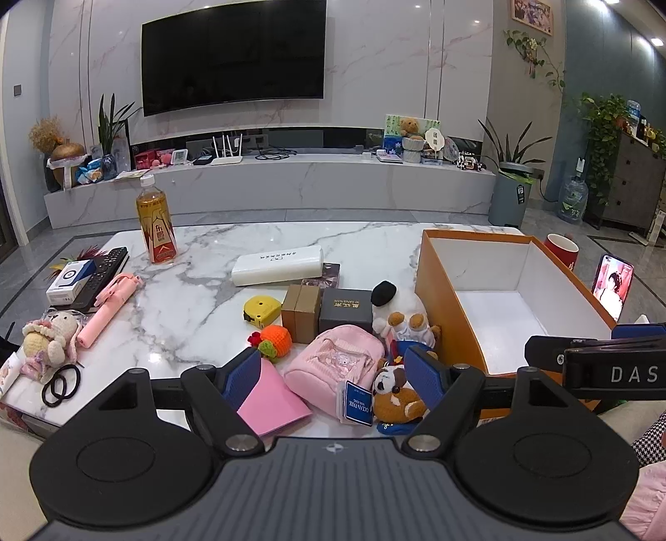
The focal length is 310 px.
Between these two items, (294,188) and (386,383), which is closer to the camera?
(386,383)

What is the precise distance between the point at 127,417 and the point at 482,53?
2331 mm

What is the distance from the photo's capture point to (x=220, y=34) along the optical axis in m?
1.31

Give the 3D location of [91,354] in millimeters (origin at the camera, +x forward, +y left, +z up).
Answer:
(354, 353, -106)

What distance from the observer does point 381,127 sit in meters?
1.78

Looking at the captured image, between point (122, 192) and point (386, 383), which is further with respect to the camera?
point (122, 192)

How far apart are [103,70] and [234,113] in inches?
44.46

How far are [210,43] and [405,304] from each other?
1.90m

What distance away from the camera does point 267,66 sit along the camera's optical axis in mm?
1466

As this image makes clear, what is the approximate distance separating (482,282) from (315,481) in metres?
0.51

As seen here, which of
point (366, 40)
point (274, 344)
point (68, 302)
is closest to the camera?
point (274, 344)

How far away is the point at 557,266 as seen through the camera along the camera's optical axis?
378mm

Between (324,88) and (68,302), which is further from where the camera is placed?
(324,88)

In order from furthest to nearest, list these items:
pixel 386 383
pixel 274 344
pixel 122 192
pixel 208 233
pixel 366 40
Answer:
pixel 122 192 > pixel 366 40 > pixel 208 233 > pixel 274 344 > pixel 386 383

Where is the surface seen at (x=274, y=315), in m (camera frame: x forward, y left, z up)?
(0.434, 0.079, -0.046)

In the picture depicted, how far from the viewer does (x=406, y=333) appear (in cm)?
32.4

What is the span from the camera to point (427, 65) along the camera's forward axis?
1541 millimetres

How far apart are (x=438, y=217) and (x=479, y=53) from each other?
1.19m

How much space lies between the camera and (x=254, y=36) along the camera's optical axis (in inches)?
53.01

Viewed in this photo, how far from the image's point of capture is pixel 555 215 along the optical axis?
2.06 metres

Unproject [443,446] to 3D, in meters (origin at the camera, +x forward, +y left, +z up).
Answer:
(0.059, -0.025, -0.036)

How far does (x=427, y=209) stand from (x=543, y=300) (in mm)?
1539

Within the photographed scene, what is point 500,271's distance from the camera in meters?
0.48
